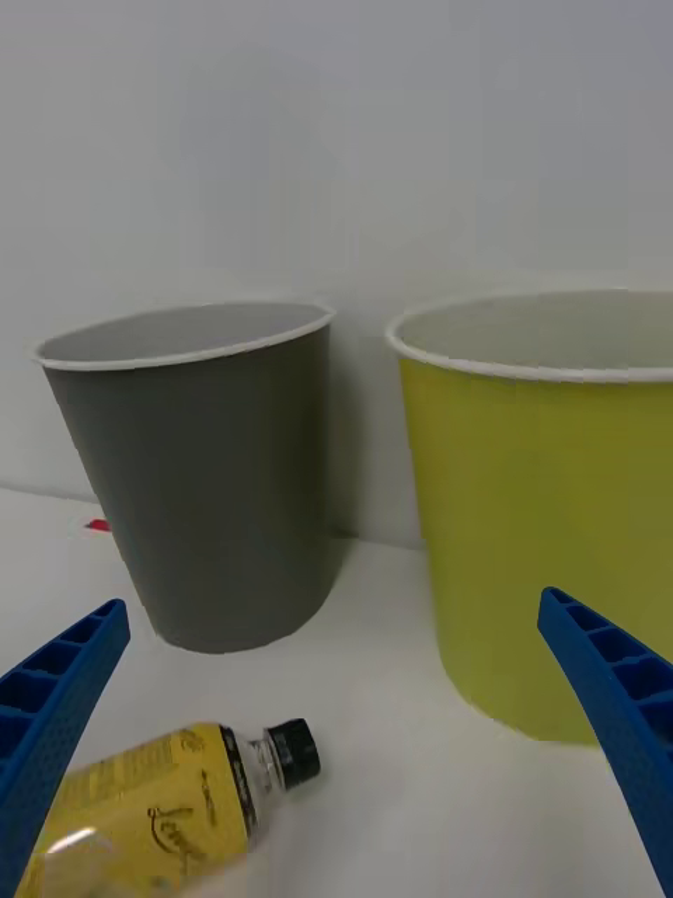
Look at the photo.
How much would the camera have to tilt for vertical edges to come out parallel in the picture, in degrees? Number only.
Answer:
24
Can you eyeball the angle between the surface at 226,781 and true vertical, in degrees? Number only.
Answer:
46
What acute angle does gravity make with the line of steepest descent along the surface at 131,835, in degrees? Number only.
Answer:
42
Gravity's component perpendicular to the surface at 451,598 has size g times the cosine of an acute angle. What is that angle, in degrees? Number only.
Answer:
84
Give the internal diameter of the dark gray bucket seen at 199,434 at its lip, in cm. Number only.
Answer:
18.4
